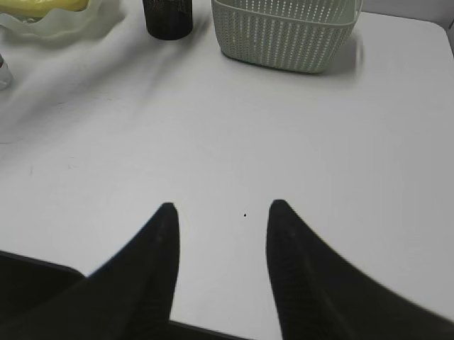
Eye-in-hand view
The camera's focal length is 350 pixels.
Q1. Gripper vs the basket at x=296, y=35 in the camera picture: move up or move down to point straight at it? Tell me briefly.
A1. Looks like up.

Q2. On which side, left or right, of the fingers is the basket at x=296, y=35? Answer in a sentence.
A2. I'm going with right.

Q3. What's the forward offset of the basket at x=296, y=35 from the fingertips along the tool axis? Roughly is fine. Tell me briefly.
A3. The basket at x=296, y=35: 38 centimeters.

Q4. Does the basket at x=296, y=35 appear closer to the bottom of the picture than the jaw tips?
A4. No.

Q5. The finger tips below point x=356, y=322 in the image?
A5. No.

